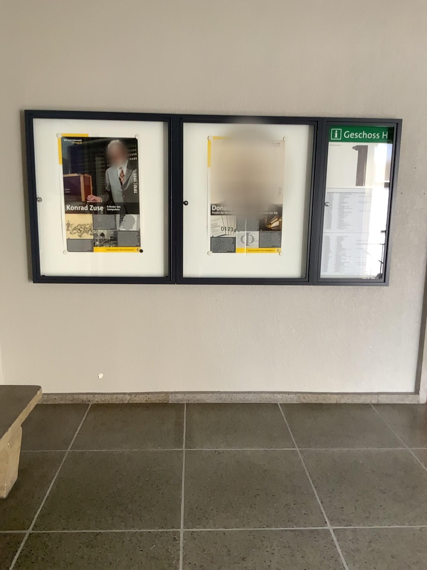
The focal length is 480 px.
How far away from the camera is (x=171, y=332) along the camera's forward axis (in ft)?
11.1

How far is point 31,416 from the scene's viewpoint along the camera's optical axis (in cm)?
320

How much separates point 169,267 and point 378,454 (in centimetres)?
177

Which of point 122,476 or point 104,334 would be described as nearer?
point 122,476

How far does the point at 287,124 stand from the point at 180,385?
6.45 feet

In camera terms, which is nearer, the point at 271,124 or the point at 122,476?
the point at 122,476

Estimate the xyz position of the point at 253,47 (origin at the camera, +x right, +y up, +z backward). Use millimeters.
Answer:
(253, 1528, -3072)

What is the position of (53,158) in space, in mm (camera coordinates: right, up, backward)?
(-1064, 826, -3139)

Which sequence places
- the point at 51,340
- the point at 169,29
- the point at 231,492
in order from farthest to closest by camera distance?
1. the point at 51,340
2. the point at 169,29
3. the point at 231,492

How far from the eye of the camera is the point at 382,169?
3.24 metres

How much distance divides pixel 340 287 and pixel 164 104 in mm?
1736

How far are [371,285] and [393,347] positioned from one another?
0.51 m

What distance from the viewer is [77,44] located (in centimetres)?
302

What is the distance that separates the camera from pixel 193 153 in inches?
125

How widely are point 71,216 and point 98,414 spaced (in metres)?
1.36

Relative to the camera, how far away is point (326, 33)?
308cm

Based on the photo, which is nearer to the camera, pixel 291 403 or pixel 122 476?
pixel 122 476

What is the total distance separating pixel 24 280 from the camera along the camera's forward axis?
3271 mm

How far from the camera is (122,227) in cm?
324

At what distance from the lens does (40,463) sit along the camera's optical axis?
2619 millimetres

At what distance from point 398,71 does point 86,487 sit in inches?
124

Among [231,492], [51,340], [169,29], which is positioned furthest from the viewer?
[51,340]

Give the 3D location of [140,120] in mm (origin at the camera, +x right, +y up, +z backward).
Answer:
(-489, 1071, -3125)
